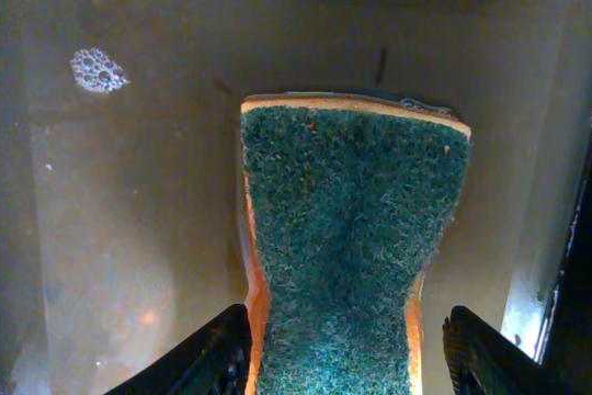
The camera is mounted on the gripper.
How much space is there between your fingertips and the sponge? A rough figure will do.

roughly 3 centimeters

